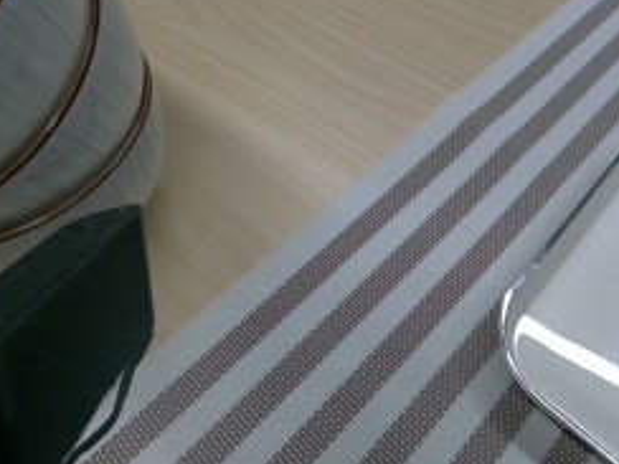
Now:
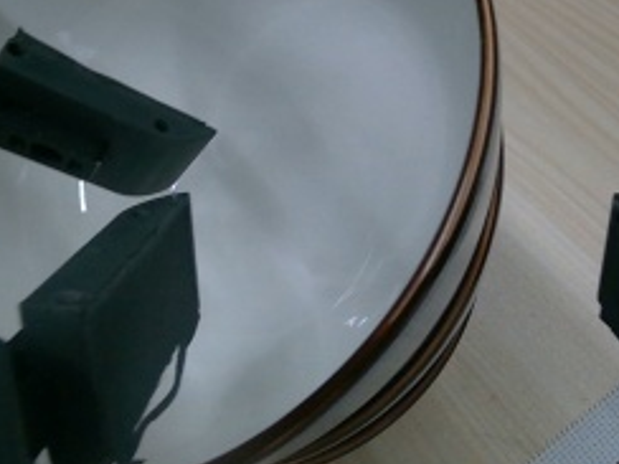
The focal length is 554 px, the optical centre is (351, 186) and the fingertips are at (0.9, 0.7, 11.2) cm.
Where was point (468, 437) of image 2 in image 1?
[201, 268]
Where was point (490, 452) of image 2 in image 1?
[216, 274]
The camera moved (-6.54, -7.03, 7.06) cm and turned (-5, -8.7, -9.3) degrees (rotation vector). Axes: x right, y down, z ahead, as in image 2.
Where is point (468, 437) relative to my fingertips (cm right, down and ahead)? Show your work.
In image 1: (201, 268)
Lens distortion: small
With the camera's turn undone = (201, 268) rotated by (5, 8.7, 9.3) degrees = (282, 200)
Parallax in y = 200 − 437 = -237 px
Pixels from centre = 200 − 186 = 14 px
Depth = (focal length × move down − pixels from centre × move ahead) / parallax = (554 × (-7.03) − 14 × 7.06) / (-237) = (-3894.62 − 98.84) / (-237) = -3993.46 / (-237) = 16.9 cm
Right of the camera = (x − centre x) × depth / focal length = (468 − 351) × 16.9 / 554 = 3.6 cm
Down from the camera = (y − centre y) × depth / focal length = (437 − 186) × 16.9 / 554 = 7.7 cm
From the fingertips = (right, down, depth) − fingertips = (3.6, 7.7, 16.9) − (0.9, 0.7, 11.2) = (2.7, 7.0, 5.7) cm
Between the fingers? no
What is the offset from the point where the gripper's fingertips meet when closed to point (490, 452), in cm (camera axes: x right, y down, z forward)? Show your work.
In image 1: (216, 274)
Lens distortion: small
With the camera's turn undone = (216, 274) rotated by (5, 8.7, 9.3) degrees = (295, 208)
Parallax in y = 208 − 452 = -244 px
Pixels from centre = 208 − 186 = 22 px
Depth = (focal length × move down − pixels from centre × move ahead) / parallax = (554 × (-7.03) − 22 × 7.06) / (-244) = (-3894.62 − 155.32) / (-244) = -4049.94 / (-244) = 16.6 cm
Right of the camera = (x − centre x) × depth / focal length = (490 − 351) × 16.6 / 554 = 4.2 cm
Down from the camera = (y − centre y) × depth / focal length = (452 − 186) × 16.6 / 554 = 8.0 cm
From the fingertips = (right, down, depth) − fingertips = (4.2, 8.0, 16.6) − (0.9, 0.7, 11.2) = (3.3, 7.3, 5.4) cm
Between the fingers? no
